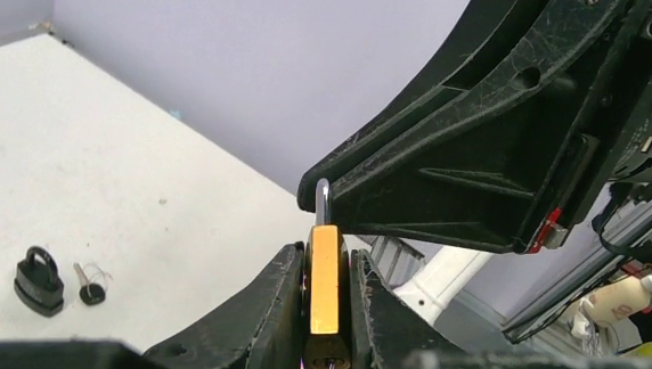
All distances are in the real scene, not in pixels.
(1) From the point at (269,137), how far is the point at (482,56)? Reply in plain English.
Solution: About 75.9 cm apart.
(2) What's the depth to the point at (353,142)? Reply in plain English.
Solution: I'd say 15.7 cm.
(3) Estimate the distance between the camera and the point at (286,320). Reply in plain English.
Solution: Approximately 9.6 cm.
